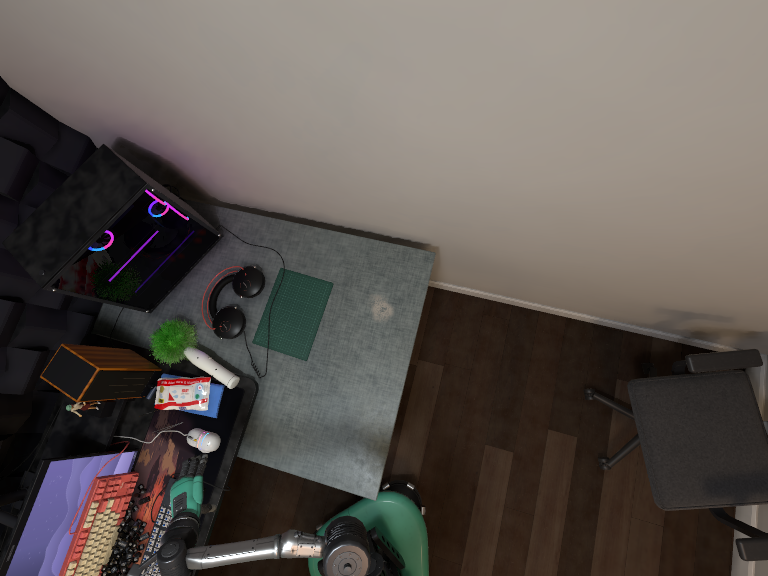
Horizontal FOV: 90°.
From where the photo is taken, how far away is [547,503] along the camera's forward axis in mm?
1821

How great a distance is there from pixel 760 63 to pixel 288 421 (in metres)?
1.389

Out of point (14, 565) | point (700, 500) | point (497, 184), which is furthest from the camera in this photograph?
point (700, 500)

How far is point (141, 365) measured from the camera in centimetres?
130.6

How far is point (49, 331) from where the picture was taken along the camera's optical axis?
52.98 inches

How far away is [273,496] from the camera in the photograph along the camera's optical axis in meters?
1.954

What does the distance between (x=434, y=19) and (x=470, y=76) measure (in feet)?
0.379

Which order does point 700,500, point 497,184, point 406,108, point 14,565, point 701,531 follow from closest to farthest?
1. point 406,108
2. point 497,184
3. point 14,565
4. point 700,500
5. point 701,531

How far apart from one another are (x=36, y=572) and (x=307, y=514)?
1083 mm

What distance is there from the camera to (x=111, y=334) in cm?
143.6

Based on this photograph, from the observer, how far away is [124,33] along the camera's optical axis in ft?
2.460

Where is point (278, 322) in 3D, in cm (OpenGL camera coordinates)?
(-38.9, -12.7, -140.3)

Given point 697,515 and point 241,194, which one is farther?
point 697,515

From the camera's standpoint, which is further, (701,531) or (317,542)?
(701,531)

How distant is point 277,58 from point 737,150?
0.820m

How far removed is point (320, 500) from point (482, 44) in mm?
2034

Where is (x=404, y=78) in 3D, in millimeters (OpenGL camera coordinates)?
(36, 372, -676)

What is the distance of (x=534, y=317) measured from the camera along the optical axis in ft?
6.626

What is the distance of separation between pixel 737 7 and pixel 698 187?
0.407 metres

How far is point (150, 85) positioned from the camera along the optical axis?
0.905 m

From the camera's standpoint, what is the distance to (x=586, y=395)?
73.85 inches

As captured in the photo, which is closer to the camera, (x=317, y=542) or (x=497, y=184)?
(x=317, y=542)

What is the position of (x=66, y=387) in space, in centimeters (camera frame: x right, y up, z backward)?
(-92.3, -28.9, -110.7)
